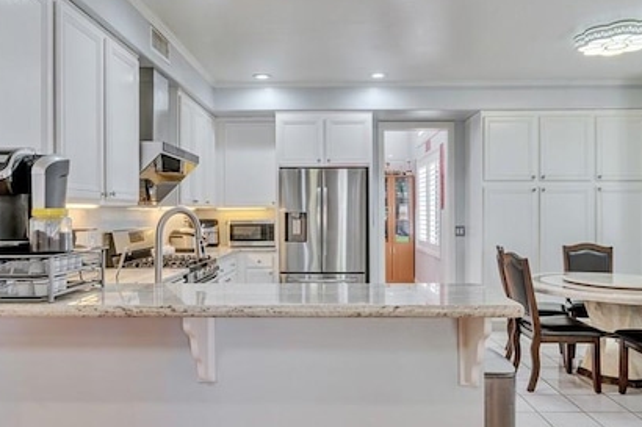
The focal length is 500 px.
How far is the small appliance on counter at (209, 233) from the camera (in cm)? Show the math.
Edges: (209, 218), (211, 247)
Actual size ≈ 30.2 cm
Size in the image = √((211 - 209)² + (247 - 218)²) = 29 px
Depth = focal length × actual size / size in the image = 500 × 30.2 / 29 = 520.7 cm
